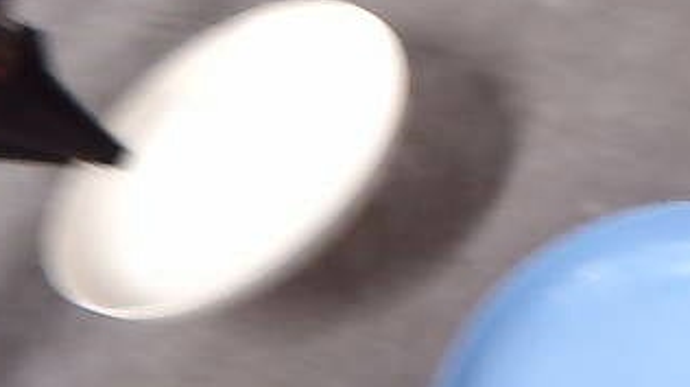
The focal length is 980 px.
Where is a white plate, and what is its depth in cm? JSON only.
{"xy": [258, 134], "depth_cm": 51.7}
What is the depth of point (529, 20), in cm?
54.2
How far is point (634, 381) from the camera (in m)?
0.40
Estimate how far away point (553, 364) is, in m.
0.41
